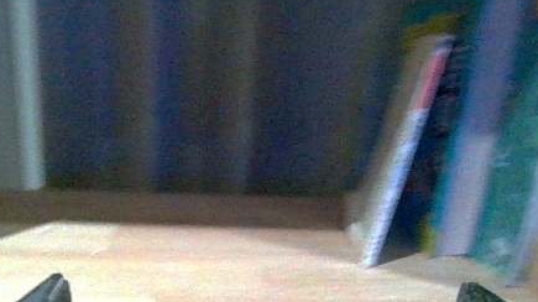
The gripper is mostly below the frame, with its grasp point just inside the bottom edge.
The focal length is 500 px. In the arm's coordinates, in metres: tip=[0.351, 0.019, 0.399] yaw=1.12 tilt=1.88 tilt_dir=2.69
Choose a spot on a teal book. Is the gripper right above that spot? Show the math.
Teal book: at (522, 155)
Going straight down, the gripper lands: below the image
Offset right in the image ≈ 0.242 m
Offset up in the image ≈ 0.298 m
Image right, in the arm's axes = (cos(yaw), sin(yaw)) = (cos(1.12), sin(1.12)) = (0.436, 0.900)
Image up, in the arm's axes = (-sin(yaw), cos(yaw)) = (-0.900, 0.436)
Move = offset right × image right + offset up × image up = 0.242 × (0.436, 0.900) + 0.298 × (-0.900, 0.436) = (-0.163, 0.348) m
New position = tip + move = (0.351, 0.019) + (-0.163, 0.348) = (0.188, 0.367) m
Distance to move = √((-0.163)² + 0.348²) = 0.384 m
Lined up (within 0.02 m)? 0.384 ≥ 0.02, so no
